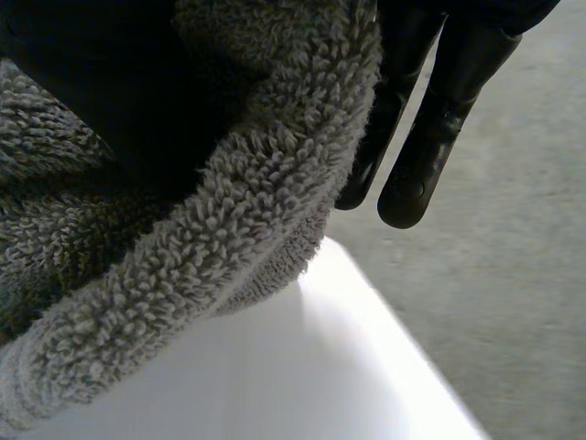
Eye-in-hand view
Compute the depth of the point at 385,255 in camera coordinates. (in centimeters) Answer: Approximately 53.2 centimeters.
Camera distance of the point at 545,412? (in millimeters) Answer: Approximately 653 millimeters.
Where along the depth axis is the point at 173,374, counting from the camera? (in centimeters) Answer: Approximately 16.0 centimeters.
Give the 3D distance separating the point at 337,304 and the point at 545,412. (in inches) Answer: Approximately 25.1 inches.
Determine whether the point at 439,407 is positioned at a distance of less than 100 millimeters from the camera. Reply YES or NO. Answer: NO.
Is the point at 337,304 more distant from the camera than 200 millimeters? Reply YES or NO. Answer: YES.
